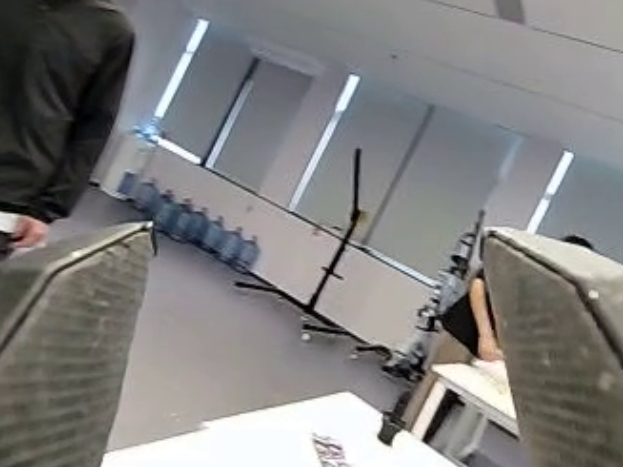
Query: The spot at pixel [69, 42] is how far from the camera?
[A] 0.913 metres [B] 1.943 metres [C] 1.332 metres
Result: [C]
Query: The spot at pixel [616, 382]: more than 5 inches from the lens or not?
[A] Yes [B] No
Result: [B]
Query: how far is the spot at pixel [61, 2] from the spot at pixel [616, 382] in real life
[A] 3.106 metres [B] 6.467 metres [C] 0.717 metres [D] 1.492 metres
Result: [D]
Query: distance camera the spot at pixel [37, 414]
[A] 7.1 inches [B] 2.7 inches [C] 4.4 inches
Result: [B]
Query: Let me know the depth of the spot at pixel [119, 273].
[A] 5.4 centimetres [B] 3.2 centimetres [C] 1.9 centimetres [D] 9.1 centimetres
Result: [D]
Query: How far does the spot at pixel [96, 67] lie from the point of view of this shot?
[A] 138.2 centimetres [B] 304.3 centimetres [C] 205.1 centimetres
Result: [A]
